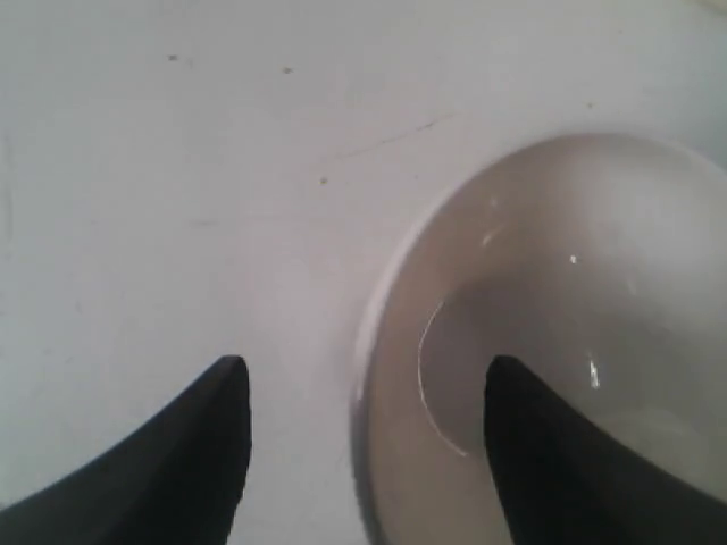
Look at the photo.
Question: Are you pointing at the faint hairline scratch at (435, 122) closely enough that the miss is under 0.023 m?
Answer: No.

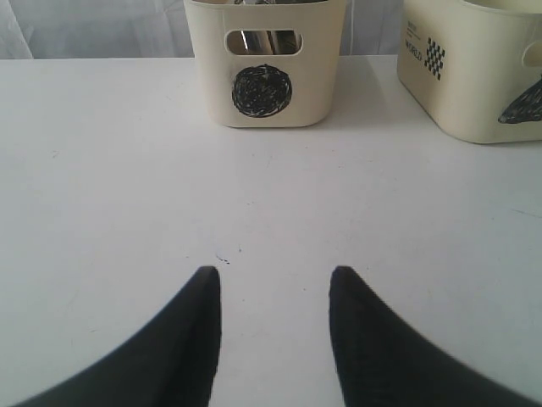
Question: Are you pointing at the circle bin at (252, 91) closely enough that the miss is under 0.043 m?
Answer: Yes.

